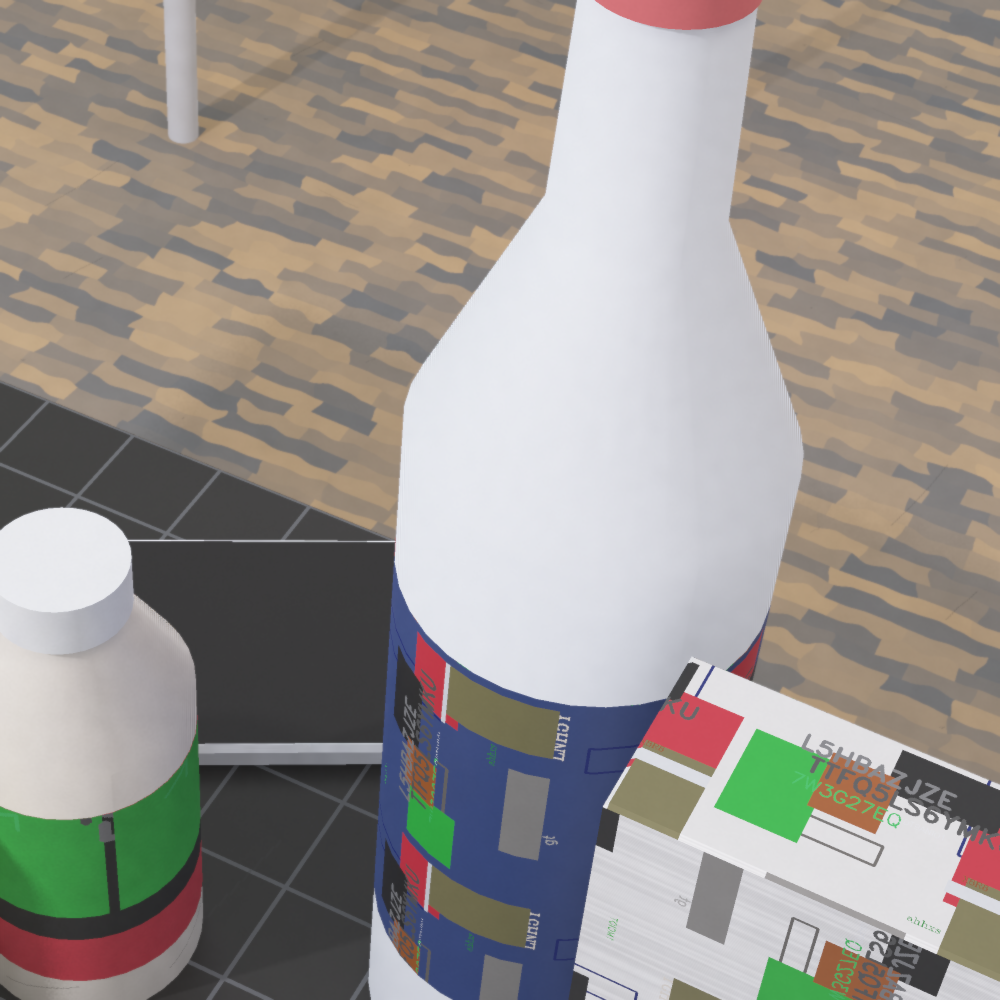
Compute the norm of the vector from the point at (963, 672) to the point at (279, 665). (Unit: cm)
114.0

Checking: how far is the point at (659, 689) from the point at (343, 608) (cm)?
21.7

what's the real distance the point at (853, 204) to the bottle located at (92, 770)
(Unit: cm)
168.8

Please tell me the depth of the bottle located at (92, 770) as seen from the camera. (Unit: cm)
47.1

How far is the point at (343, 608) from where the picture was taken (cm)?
62.2

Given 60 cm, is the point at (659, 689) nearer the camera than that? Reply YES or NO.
YES

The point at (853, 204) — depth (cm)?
207.3

